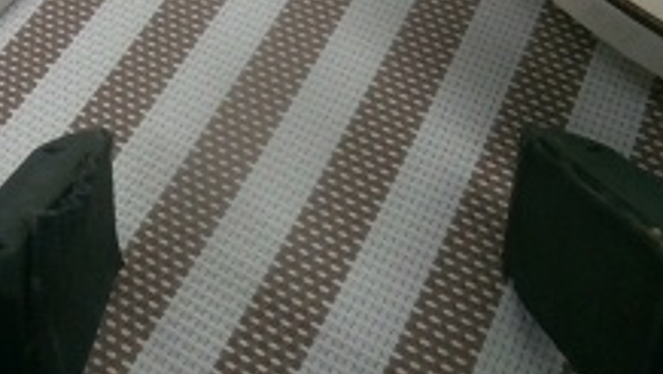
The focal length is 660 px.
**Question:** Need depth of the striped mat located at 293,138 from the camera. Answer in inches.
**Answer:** 4.6

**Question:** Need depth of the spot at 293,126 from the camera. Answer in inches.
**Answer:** 4.6

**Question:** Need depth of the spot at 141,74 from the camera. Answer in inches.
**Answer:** 4.8

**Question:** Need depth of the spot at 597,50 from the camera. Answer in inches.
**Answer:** 5.0

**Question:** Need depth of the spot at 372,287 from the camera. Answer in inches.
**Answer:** 4.2

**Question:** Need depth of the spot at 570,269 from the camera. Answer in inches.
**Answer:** 3.2

